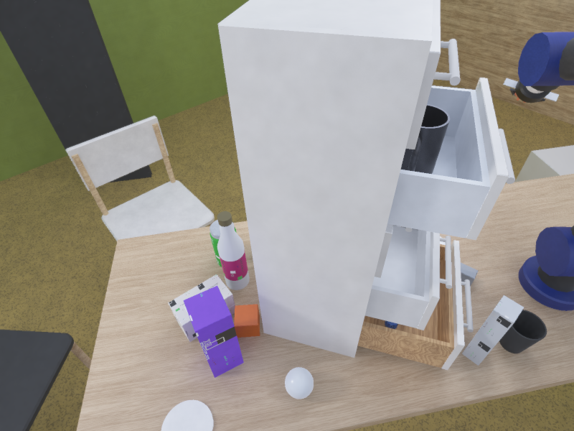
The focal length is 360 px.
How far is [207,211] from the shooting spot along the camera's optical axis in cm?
180.4

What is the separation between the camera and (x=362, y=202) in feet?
1.518

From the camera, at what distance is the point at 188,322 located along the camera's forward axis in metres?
0.755

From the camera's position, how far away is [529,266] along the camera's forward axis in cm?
87.9

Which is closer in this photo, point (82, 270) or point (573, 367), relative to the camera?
point (573, 367)

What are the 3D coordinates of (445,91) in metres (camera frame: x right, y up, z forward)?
(0.267, 0.209, 0.603)

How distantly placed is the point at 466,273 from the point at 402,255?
0.216 m

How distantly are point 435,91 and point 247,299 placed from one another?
60.6cm

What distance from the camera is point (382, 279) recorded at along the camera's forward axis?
2.417ft

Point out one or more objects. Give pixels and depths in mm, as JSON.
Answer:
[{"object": "cup", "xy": [527, 328], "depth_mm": 760}, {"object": "cube", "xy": [247, 320], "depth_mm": 777}, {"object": "box", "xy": [493, 330], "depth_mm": 664}]

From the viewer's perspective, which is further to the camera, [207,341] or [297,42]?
[207,341]

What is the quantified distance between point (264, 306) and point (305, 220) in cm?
28.3

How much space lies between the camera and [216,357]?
27.24 inches

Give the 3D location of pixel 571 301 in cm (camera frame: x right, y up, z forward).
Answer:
(64.5, -19.4, 80.8)

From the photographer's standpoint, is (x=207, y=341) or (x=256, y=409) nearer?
(x=207, y=341)

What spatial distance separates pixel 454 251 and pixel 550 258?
20.8 centimetres

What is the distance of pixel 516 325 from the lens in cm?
77.2

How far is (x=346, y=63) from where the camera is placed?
349 mm
